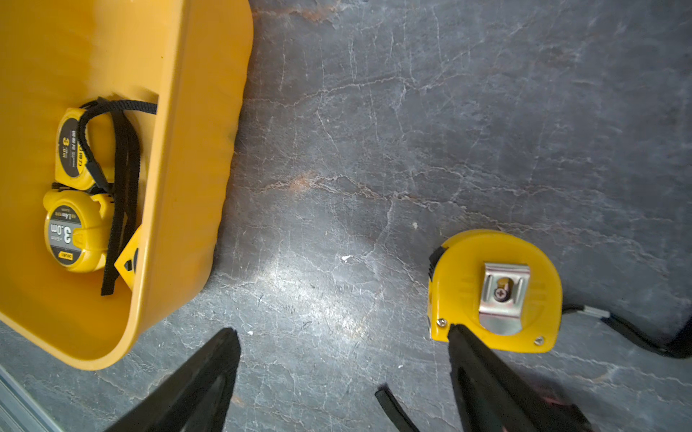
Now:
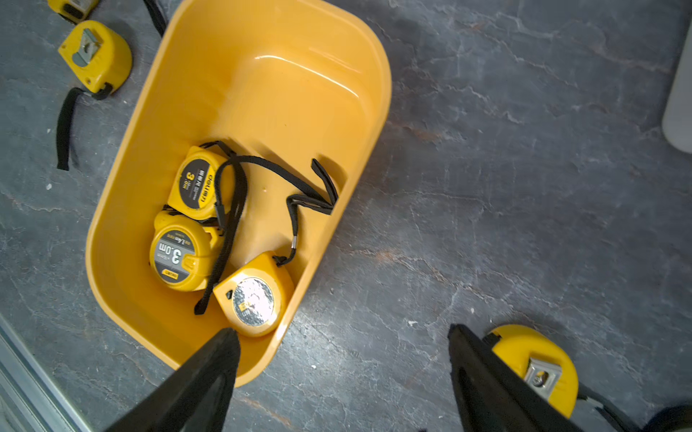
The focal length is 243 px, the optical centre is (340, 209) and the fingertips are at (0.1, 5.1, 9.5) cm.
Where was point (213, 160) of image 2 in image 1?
[79, 115]
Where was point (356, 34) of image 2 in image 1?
out of view
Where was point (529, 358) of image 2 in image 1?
[483, 263]
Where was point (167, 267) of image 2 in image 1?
[62, 249]
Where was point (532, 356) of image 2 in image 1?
[486, 260]
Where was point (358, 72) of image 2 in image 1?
out of view
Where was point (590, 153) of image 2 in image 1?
out of view
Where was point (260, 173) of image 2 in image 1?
[148, 123]
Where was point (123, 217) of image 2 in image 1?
[9, 205]
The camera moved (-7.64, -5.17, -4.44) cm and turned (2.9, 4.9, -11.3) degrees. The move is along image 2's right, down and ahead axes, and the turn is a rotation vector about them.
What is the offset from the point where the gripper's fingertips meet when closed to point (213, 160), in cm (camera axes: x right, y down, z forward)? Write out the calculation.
Match in image 1: (79, 115)
Lens distortion: small
Without the rotation = (79, 115) rotated by (-2.9, -4.9, 11.3) degrees = (62, 66)
Disparity in x = 62 - 213 = -151 px
Pixels from centre = 62 - 340 = -278 px
Depth = (focal length * move right - pixels from centre * move ahead) / disparity = (243 * (-7.64) - (-278) * (-4.44)) / (-151) = (-1856.52 - 1234.32) / (-151) = -3090.84 / (-151) = 20.5 cm
Right of the camera: about -10.8 cm
Down from the camera: about -3.9 cm
From the fingertips = (right, down, depth) - fingertips = (-10.8, -3.9, 20.5) - (0.1, 5.1, 9.5) = (-10.9, -9.0, 11.0) cm
Would closing now pinch that exact spot? no
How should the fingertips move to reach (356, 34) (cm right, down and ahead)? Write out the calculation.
Match in image 1: out of view, so can't triangulate
Depth: about 15.2 cm
Right of the camera: about 1.0 cm
Down from the camera: about -10.2 cm
From the fingertips = (right, down, depth) - fingertips = (1.0, -10.2, 15.2) - (0.1, 5.1, 9.5) = (0.9, -15.3, 5.7) cm
Would closing now pinch that exact spot? no
